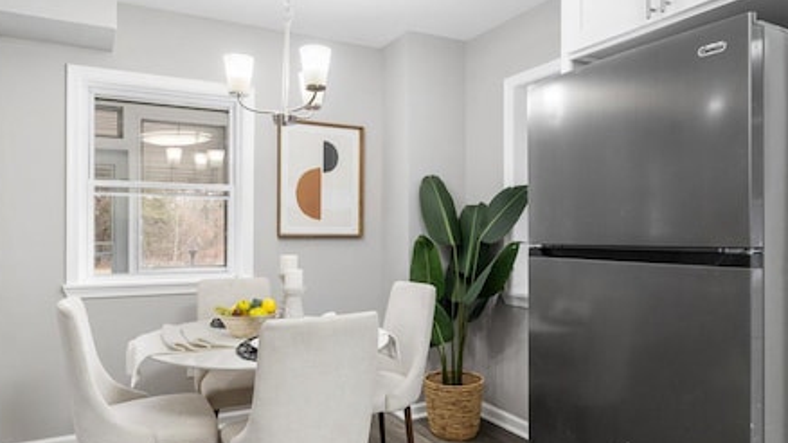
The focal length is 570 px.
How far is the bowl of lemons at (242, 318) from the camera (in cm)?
240.6
